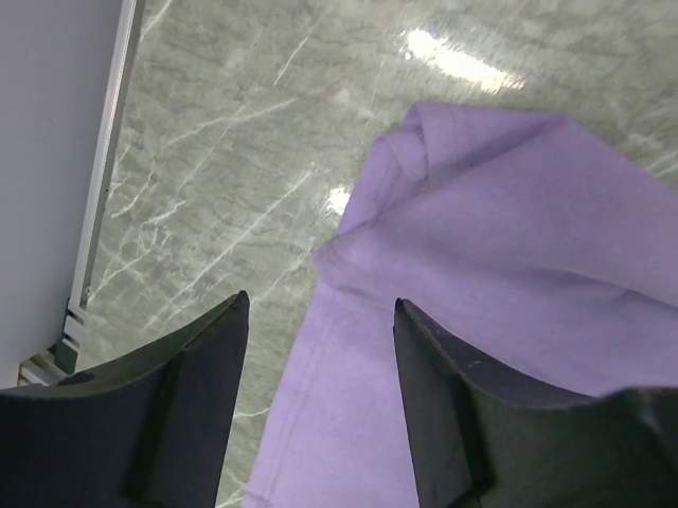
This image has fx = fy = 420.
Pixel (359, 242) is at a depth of 24 cm.
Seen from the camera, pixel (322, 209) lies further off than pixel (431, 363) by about 15 cm.
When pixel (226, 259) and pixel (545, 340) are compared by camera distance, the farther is pixel (226, 259).
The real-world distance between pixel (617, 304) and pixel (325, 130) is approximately 17 cm.
